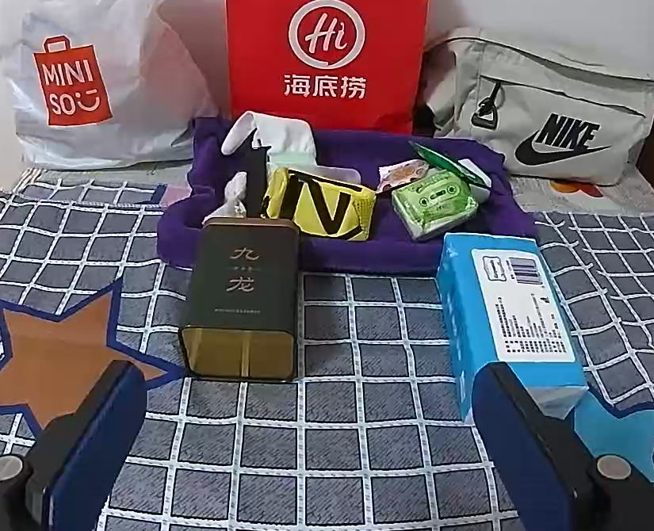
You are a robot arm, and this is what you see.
<question>How far away from the viewer does the checked cloth at (356, 479) sit (mm)? Digits only.</question>
<answer>304</answer>
<question>Tell me the distance between the camera and the yellow-black pack at (322, 203). (in mm) Digits only.</question>
<answer>478</answer>
<question>What distance is there between the spot at pixel (428, 368) and the yellow-black pack at (322, 203) (mm)? Digits only.</question>
<answer>195</answer>
<question>The white Miniso bag at (87, 44) closer than the red paper bag at (324, 28)? Answer yes or no.</question>
<answer>Yes.</answer>
<question>Which is nearer to the camera, would you say: the green tissue pack at (433, 203) or the blue tissue pack at (506, 313)?</question>
<answer>blue tissue pack</answer>
